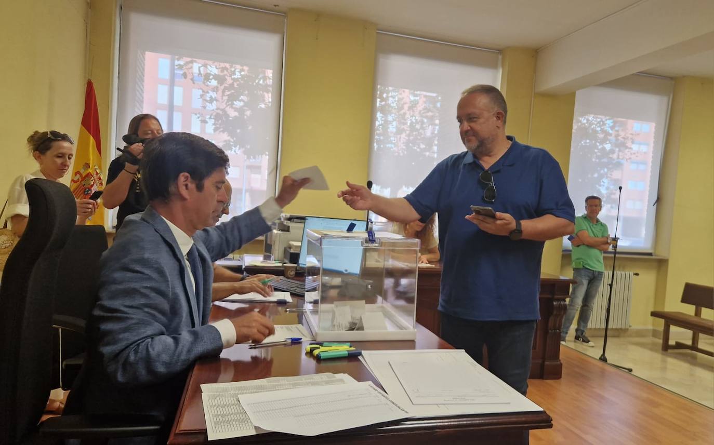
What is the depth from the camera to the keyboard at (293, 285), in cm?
215.6
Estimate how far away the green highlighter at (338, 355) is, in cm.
118.5
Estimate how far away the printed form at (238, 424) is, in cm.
88.7
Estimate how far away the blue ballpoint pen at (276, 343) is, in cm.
128.4
